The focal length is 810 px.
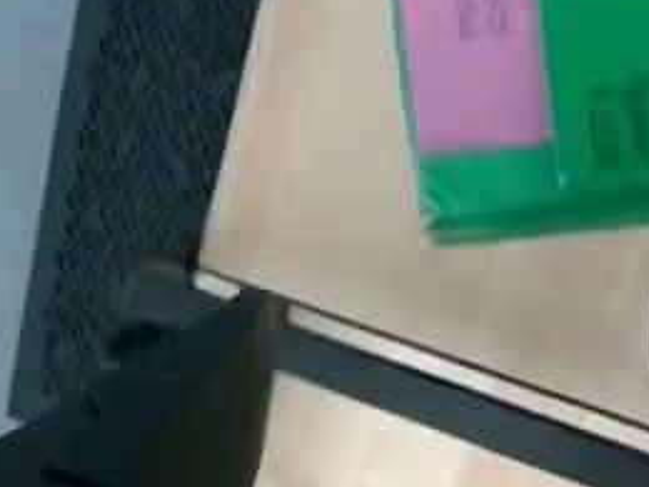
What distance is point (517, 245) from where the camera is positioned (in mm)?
213

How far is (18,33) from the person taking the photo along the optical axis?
1.183 metres

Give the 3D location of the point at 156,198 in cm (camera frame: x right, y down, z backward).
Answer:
(-15.4, -4.3, -76.2)

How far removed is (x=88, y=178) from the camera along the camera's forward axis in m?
0.786

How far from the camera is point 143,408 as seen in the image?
0.074m

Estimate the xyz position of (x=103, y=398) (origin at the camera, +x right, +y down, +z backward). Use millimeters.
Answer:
(-20, 14, -77)

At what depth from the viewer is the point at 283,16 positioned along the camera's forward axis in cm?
22.1

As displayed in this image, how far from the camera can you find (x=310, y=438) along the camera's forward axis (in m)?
0.406

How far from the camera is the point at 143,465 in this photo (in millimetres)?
68

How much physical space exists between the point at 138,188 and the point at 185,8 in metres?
0.172

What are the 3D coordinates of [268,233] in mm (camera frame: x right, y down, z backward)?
(-15, -3, -231)

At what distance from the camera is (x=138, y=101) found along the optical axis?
75.9cm

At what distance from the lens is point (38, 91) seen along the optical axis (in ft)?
3.896
